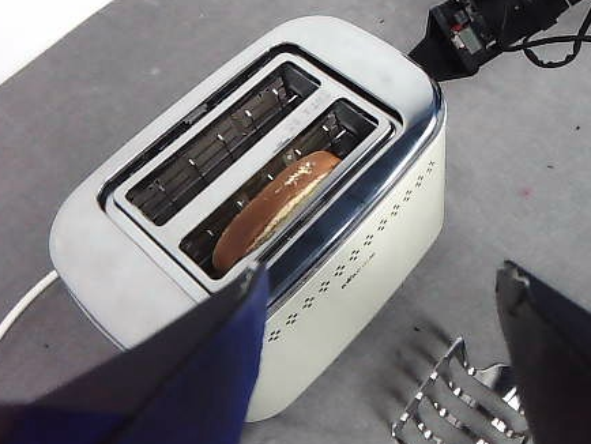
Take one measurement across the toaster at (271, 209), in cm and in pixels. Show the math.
Real span ≈ 21.5 cm
Edge pixels: (170, 108), (375, 313)
Apparent span = sqrt((375 - 170)^2 + (313 - 108)^2) = 290 px
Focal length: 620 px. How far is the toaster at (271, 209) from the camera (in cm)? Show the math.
Distance = focal length * real span / apparent span = 620 * 21.5 / 290 = 46.0 cm
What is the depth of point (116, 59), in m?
0.68
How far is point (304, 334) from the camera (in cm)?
39.6
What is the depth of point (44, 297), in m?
0.55
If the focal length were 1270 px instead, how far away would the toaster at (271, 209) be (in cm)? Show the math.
Distance = focal length * real span / apparent span = 1270 * 21.5 / 290 = 94.2 cm
